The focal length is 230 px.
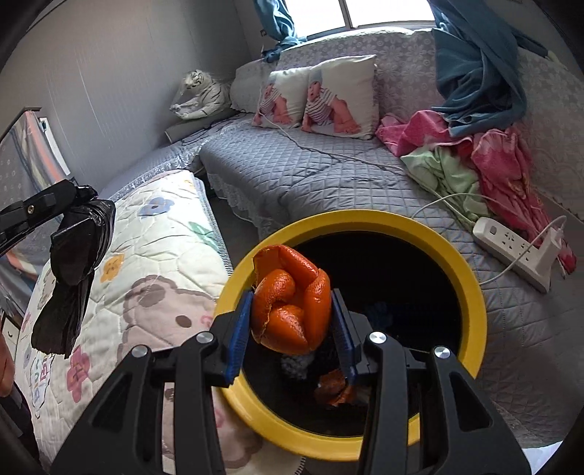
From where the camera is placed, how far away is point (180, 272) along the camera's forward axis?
262mm

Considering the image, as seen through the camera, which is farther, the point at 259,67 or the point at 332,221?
the point at 259,67

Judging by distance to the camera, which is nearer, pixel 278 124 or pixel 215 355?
pixel 215 355

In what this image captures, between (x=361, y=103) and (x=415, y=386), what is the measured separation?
90.1 centimetres

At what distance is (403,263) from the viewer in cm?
25.4

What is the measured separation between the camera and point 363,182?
510mm

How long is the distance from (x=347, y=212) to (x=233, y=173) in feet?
2.013

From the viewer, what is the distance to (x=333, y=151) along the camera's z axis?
0.701 metres

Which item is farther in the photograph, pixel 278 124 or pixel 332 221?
pixel 278 124

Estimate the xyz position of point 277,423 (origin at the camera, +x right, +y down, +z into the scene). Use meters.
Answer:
(-0.012, 0.147, 0.132)

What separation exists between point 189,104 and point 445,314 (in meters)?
2.264

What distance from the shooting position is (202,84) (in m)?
1.607

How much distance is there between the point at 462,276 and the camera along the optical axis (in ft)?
0.579

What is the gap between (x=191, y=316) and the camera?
0.216 meters

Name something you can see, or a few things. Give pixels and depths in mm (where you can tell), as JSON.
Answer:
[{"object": "quilt", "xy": [160, 234], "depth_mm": 309}, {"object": "orange peel", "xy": [290, 305], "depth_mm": 111}, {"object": "black plastic bag", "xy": [73, 267]}, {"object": "white power strip", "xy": [510, 252]}, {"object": "yellow bin", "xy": [471, 277], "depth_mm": 168}]

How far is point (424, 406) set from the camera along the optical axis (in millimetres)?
51

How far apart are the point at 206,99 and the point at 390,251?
2.163m

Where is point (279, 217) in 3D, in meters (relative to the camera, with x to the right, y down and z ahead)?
(-0.036, -0.055, 0.627)
